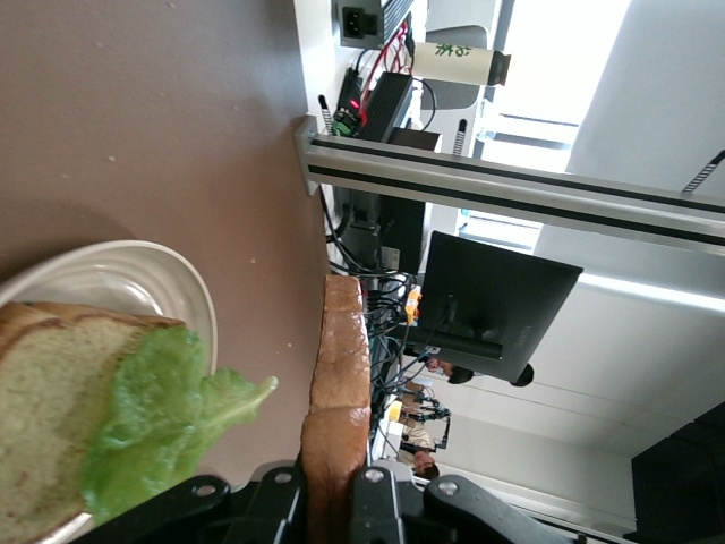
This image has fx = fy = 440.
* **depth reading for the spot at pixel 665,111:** 2.15 m
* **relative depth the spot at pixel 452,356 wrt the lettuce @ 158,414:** 0.92 m
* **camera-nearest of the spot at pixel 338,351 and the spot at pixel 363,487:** The spot at pixel 363,487
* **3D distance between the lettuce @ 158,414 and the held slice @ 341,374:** 0.16 m
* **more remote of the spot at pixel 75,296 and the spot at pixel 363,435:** The spot at pixel 75,296
